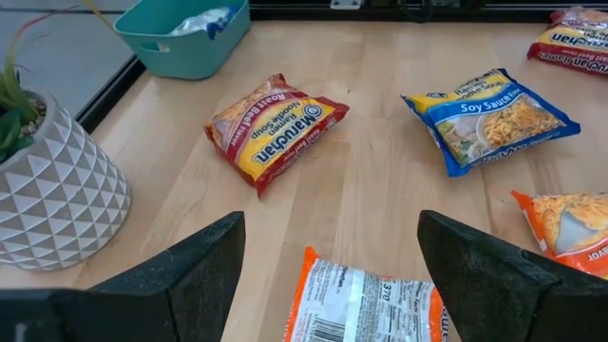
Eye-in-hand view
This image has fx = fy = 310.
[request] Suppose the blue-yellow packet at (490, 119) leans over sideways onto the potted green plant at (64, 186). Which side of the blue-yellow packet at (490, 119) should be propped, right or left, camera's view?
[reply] left
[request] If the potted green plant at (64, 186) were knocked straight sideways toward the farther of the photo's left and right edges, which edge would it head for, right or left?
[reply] right
